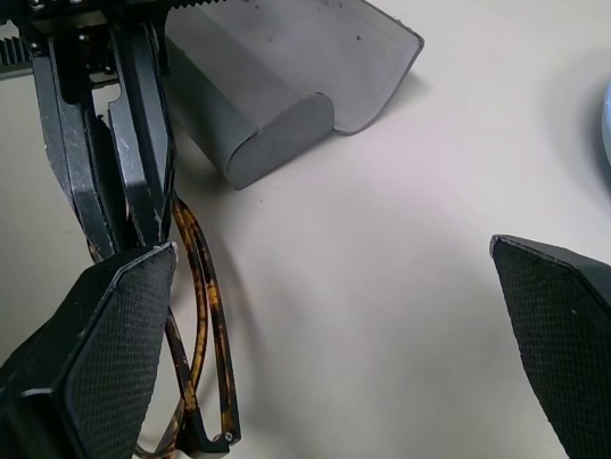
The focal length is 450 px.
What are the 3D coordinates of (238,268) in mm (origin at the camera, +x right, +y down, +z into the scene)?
(-27, 15, 178)

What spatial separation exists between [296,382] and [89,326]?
103 mm

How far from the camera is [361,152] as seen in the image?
220 mm

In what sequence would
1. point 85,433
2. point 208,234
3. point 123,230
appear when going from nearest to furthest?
point 85,433, point 123,230, point 208,234

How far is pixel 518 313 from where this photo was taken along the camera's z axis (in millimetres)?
93

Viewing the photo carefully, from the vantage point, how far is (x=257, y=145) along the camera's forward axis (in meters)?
0.188

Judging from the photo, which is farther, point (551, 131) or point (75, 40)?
point (551, 131)

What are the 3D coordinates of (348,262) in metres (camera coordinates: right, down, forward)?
(0.017, 0.013, 0.184)

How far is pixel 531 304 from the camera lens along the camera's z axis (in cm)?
8.7

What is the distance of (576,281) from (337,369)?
0.100m

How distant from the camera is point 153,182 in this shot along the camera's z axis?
12.7 centimetres

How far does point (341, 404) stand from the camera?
152 millimetres

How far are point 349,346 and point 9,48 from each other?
0.489 ft

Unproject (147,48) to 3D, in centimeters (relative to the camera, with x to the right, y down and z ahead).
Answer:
(-4.7, -5.4, 13.2)

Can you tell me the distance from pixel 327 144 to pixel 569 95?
0.146 m

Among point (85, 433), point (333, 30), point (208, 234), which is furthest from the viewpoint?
point (333, 30)

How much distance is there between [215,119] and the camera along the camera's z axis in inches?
7.34

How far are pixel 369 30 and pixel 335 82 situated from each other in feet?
0.109

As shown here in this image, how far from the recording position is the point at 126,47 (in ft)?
0.427

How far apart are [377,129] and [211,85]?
86mm

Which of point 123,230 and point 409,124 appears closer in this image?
point 123,230

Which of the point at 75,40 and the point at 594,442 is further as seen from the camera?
the point at 75,40

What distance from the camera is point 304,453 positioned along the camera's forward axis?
0.142 m
